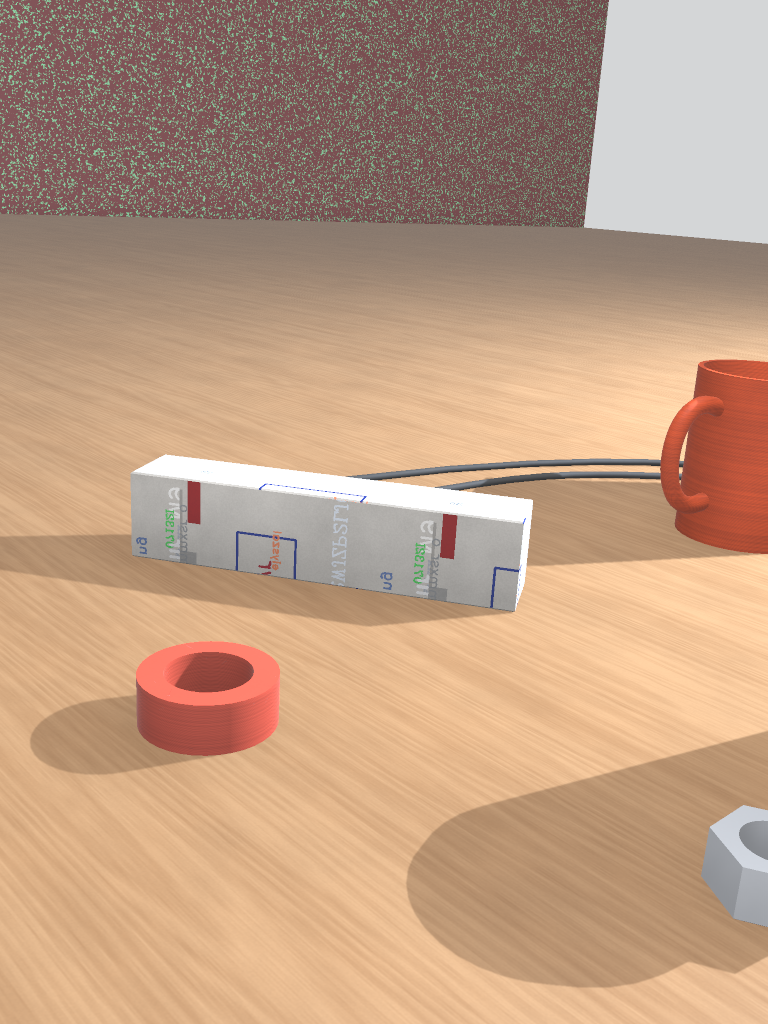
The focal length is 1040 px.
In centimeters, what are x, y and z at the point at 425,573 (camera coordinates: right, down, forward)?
(2.0, 2.9, 49.3)

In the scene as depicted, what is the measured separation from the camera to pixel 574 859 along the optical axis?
31.0 centimetres

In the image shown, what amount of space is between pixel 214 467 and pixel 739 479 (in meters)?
0.29

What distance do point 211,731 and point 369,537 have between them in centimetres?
16.5

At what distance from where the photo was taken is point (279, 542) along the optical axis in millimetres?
507

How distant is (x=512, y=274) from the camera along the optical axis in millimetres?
2395

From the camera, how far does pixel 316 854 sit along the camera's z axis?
1.001 feet

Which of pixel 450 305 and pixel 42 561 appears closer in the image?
pixel 42 561

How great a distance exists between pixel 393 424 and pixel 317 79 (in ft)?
13.15

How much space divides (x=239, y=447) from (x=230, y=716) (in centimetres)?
41.9

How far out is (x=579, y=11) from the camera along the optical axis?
212.47 inches

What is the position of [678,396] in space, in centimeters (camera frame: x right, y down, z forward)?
(29.5, -11.6, 104.2)

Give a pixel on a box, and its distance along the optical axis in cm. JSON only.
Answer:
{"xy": [333, 530], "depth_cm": 49.8}

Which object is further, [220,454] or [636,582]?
[220,454]

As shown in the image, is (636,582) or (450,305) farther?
(450,305)

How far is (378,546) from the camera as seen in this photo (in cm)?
49.5

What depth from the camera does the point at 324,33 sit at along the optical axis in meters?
4.40

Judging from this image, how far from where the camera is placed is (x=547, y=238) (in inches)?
168.60
